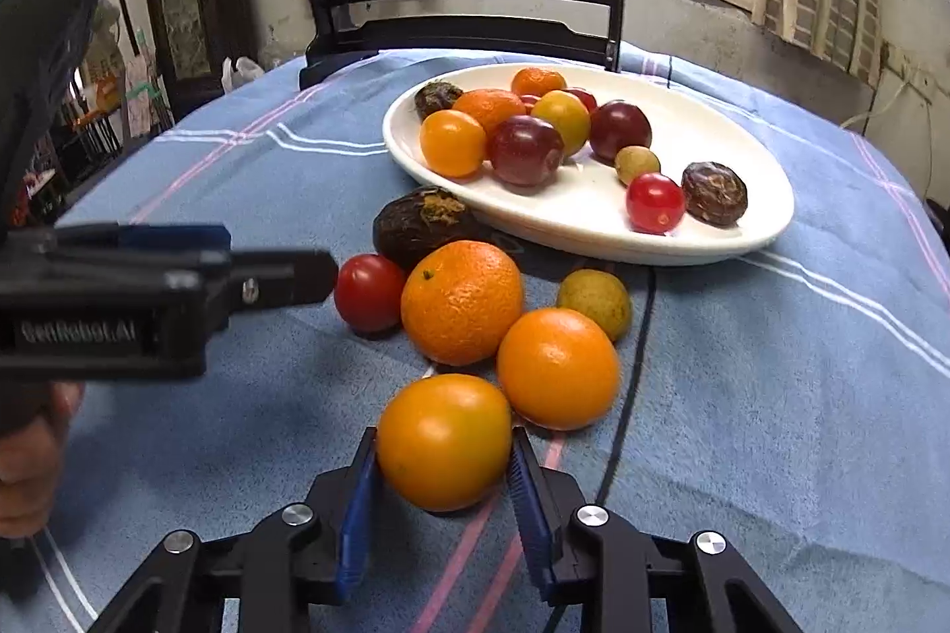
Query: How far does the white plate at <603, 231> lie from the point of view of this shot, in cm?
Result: 13.5 centimetres, roughly.
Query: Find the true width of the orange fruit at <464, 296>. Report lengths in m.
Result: About 0.038 metres, judging by the image.
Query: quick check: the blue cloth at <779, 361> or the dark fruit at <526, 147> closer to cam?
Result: Pretty sure it's the blue cloth.
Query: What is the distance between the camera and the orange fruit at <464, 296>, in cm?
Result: 12.6 centimetres.
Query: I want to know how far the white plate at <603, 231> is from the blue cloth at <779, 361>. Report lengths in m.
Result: I get 0.100 metres.
